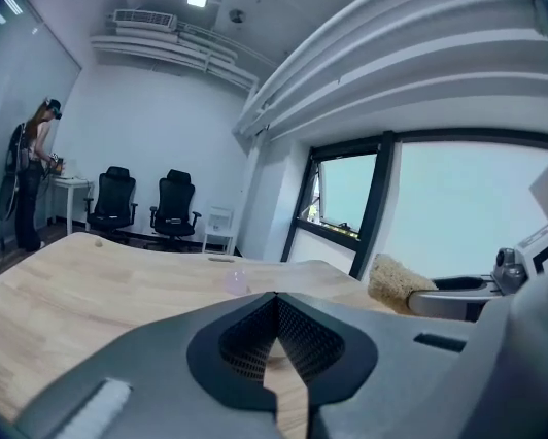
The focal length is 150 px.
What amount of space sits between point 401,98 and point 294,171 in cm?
124.2

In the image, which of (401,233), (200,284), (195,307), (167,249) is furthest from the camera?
(167,249)

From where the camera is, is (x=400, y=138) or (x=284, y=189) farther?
(x=284, y=189)

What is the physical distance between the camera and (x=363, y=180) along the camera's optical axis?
129.2cm

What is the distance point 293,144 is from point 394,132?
40.84 inches

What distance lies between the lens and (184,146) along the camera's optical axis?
6.740 feet

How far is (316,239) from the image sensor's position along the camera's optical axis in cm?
157.3

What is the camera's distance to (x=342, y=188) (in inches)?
61.16

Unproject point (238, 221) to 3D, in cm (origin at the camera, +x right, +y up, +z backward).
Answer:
(-52.6, -2.3, -227.4)

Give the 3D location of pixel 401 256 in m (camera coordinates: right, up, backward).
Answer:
(0.859, -0.252, -0.863)

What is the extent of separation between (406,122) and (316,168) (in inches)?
43.60

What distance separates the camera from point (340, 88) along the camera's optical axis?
932mm

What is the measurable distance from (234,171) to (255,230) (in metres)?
1.096

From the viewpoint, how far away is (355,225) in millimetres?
1439

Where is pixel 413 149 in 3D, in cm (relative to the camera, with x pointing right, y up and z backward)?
(100.7, 50.2, -83.5)

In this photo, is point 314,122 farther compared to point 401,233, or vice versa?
point 314,122

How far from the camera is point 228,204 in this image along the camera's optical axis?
2.544 meters

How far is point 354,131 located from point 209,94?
2.321 m

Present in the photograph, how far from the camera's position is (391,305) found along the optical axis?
0.479ft

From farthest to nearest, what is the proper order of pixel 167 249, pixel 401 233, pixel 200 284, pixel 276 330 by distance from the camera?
pixel 167 249
pixel 401 233
pixel 200 284
pixel 276 330

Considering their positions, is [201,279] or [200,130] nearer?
[201,279]

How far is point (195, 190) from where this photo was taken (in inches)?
88.83

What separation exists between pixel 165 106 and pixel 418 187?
3.154 metres
